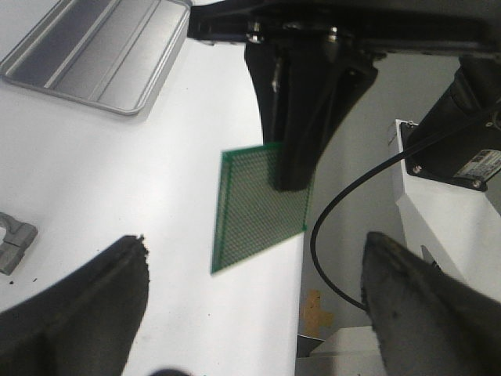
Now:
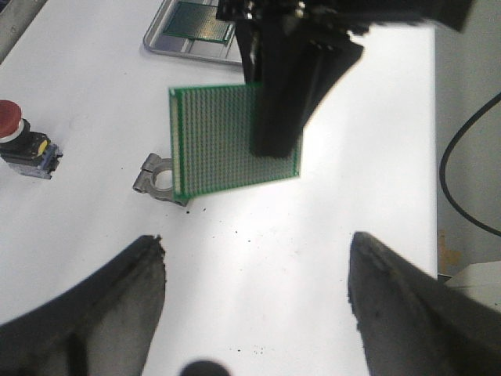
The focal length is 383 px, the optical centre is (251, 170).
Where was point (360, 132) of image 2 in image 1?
hidden
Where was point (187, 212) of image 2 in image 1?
[10, 283]
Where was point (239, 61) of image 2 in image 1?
[114, 108]
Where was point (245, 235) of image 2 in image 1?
hidden
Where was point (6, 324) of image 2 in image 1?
on the gripper
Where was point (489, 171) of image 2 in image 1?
[361, 236]
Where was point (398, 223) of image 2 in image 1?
[261, 303]
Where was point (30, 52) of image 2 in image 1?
out of view
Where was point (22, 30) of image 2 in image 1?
out of view
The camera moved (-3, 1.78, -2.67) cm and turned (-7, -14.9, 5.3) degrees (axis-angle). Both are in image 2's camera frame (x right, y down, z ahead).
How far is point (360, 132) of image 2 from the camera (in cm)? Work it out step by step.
Same point in image 1: hidden, so can't triangulate
Estimated depth ~ 37.9 cm
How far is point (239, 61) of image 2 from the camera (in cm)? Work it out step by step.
Same point in image 1: (114, 108)
Lens distortion: small
Corrected for the turn = (114, 108) rotated by (7, 14.9, -5.3) degrees = (210, 72)
Disparity in x = 210 - 239 = -29 px
Pixels from centre = 210 - 251 = -41 px
Depth = (focal length * move right - pixels from centre * move ahead) / disparity = (383 * (-3) - (-41) * (-2.67)) / (-29) = (-1149 - 109.47) / (-29) = -1258.47 / (-29) = 43.4 cm
